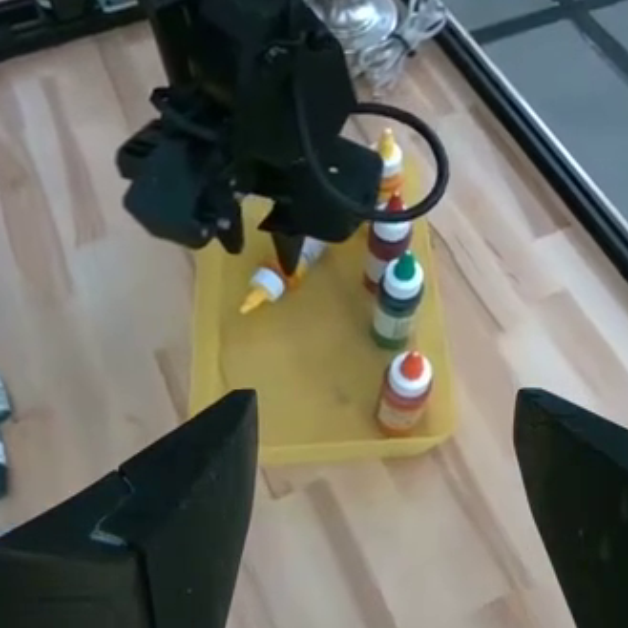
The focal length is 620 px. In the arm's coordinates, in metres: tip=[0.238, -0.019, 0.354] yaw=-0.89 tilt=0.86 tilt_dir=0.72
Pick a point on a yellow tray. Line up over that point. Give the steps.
Yellow tray: at (294, 350)
Spot straight below the gripper: (378, 596)
Gap right in the picture ≈ -0.064 m
Gap up in the picture ≈ 0.190 m
Picture right, in the arm's axes = (cos(yaw), sin(yaw)) = (cos(-0.89), sin(-0.89)) = (0.629, -0.777)
Picture up, in the arm's axes = (-sin(yaw), cos(yaw)) = (0.777, 0.629)
Move = gap right × picture right + gap up × picture up = -0.064 × (0.629, -0.777) + 0.190 × (0.777, 0.629) = (0.107, 0.169) m
New position = tip + move = (0.238, -0.019) + (0.107, 0.169) = (0.345, 0.150) m
Length of the move = √(0.107² + 0.169²) = 0.200 m
Lined up already (within 0.02 m)? 0.200 ≥ 0.02, so no
